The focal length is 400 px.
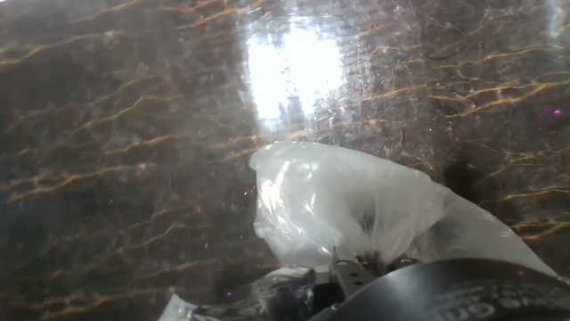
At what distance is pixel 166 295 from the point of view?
468 millimetres

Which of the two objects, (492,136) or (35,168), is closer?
(492,136)

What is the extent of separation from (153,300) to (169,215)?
0.338 ft

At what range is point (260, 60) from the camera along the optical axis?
42.8cm

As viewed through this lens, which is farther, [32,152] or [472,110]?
[32,152]

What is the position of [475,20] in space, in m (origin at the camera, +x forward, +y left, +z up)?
(0.409, -0.186, 0.144)

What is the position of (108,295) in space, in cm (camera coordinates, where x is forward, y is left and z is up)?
(47.2, 21.3, -15.4)

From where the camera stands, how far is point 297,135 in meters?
0.435

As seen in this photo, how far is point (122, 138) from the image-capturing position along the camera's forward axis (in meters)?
0.448

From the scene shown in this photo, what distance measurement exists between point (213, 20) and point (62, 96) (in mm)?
187

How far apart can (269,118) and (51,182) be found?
25.9 cm

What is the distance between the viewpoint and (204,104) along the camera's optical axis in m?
0.437

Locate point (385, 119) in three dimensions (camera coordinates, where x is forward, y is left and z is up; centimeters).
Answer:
(42.8, -10.0, 4.6)

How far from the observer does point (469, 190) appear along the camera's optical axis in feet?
1.413

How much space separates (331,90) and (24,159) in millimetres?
353

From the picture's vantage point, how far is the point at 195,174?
448 mm

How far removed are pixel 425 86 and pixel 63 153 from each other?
40.2cm

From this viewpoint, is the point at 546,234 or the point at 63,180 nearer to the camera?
the point at 546,234

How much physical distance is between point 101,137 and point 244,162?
0.531 ft

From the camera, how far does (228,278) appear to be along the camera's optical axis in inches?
18.13

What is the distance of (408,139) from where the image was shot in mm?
429
